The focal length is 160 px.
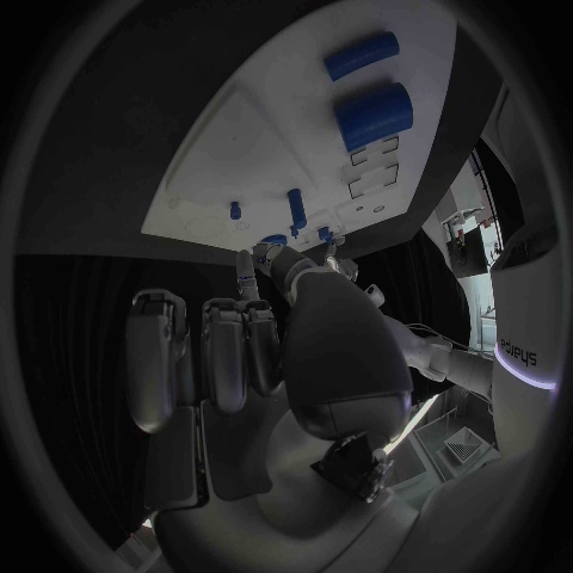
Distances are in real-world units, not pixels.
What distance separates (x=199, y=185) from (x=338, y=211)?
0.749 feet

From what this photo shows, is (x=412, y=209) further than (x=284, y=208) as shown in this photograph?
Yes

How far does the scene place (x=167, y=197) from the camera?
0.15 m

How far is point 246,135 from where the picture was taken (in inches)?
4.02

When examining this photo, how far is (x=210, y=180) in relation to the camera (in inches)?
5.24

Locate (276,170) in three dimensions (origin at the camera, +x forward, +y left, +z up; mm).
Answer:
(145, 6, 92)

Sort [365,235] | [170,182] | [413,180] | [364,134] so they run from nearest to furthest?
1. [364,134]
2. [170,182]
3. [413,180]
4. [365,235]

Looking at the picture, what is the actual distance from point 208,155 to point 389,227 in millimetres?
501

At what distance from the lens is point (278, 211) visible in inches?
8.84

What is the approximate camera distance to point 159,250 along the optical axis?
249 mm

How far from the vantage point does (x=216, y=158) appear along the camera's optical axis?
0.371 feet

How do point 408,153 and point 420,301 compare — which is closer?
point 408,153

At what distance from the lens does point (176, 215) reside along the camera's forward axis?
0.584ft

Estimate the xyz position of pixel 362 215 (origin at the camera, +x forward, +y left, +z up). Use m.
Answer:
(0.294, -0.164, 0.115)

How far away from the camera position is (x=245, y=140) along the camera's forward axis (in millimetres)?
106

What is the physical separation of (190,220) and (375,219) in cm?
37.0
